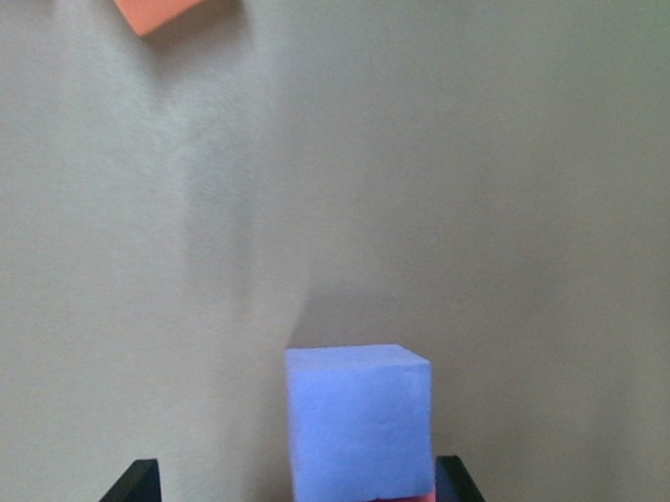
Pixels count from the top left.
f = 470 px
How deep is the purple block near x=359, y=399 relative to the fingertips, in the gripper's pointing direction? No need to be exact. 4 cm
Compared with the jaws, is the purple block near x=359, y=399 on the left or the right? Right
